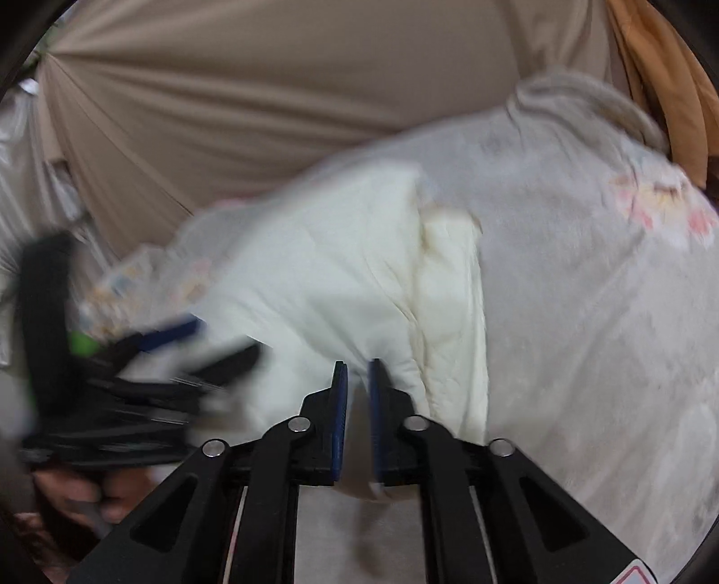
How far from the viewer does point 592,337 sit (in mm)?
182

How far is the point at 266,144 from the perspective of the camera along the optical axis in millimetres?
581

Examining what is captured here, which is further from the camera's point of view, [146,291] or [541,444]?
[146,291]

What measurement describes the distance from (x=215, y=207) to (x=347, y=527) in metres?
0.866

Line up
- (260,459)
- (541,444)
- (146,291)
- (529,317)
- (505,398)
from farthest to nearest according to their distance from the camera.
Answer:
(146,291) > (529,317) > (505,398) > (541,444) > (260,459)

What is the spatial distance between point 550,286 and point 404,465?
26.0 centimetres

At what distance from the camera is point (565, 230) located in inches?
10.57

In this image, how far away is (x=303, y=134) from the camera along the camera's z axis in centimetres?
56.1

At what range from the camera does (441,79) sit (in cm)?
42.2

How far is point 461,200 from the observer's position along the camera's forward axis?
0.369 meters

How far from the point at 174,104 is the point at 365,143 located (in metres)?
0.516

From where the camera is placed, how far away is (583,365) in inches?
6.69

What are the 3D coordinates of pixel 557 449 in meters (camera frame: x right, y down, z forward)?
(0.140, 0.104, 0.141)

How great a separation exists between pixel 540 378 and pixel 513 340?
0.048 m

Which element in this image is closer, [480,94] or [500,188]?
[500,188]

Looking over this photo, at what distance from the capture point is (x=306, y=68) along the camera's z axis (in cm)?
41.4

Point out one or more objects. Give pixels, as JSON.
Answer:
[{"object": "garment", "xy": [342, 279]}]

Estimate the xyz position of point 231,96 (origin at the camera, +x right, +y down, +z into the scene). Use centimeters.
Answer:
(-29.5, -47.6, 45.2)
